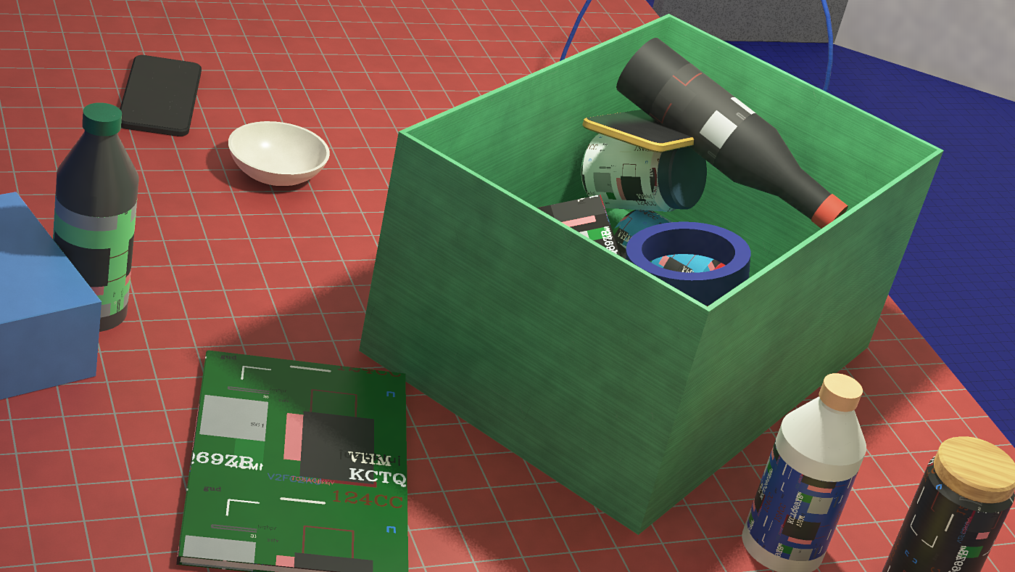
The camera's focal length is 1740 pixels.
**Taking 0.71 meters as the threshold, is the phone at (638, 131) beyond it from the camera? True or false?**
true

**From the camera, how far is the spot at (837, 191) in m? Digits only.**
1.62

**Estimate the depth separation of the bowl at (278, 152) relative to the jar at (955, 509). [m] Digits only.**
0.45

